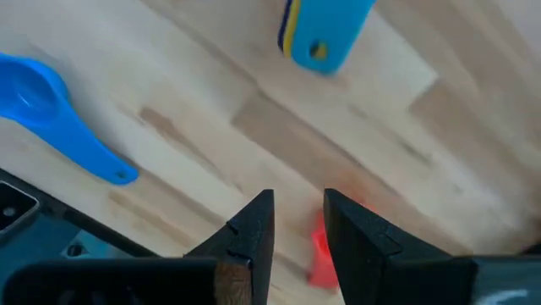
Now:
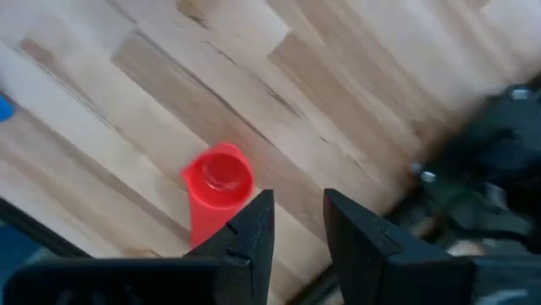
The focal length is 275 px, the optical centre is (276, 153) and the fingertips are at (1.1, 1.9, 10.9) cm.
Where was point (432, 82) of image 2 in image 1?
out of view
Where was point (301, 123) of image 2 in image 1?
[434, 173]
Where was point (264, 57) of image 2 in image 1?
[404, 109]
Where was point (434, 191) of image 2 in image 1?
out of view
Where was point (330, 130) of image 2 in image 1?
[468, 178]
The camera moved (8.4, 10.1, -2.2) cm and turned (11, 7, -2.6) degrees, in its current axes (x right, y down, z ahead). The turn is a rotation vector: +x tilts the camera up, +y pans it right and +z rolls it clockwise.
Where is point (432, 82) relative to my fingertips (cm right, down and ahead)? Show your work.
Match in image 1: out of view, so can't triangulate
Depth by eye ≈ 26.4 cm
Right of the camera = (x − centre x) × depth / focal length = (432 − 276) × 26.4 / 275 = 15.0 cm
Down from the camera = (y − centre y) × depth / focal length = (82 − 153) × 26.4 / 275 = -6.8 cm
Offset = (right, down, depth) − fingertips = (15.0, -6.8, 26.4) − (1.1, 1.9, 10.9) = (13.9, -8.7, 15.5) cm
If I closed now, would that point be between the fingertips? no
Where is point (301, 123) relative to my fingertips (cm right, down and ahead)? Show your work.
Match in image 1: (434, 173)
Lens distortion: small
With the camera's turn undone = (434, 173) rotated by (-11, -7, 2.6) degrees = (394, 231)
Parallax in y = 231 − 123 = 108 px
Pixels from centre = 231 − 153 = 78 px
Depth = (focal length × move down − pixels from centre × move ahead) / parallax = (275 × 10.1 − 78 × (-2.2)) / 108 = (2777.5 − (-171.6)) / 108 = 2949.1 / 108 = 27.3 cm
Right of the camera = (x − centre x) × depth / focal length = (301 − 276) × 27.3 / 275 = 2.5 cm
Down from the camera = (y − centre y) × depth / focal length = (123 − 153) × 27.3 / 275 = -3.0 cm
Offset = (right, down, depth) − fingertips = (2.5, -3.0, 27.3) − (1.1, 1.9, 10.9) = (1.4, -4.9, 16.4) cm
If I closed now, would that point be between the fingertips? no
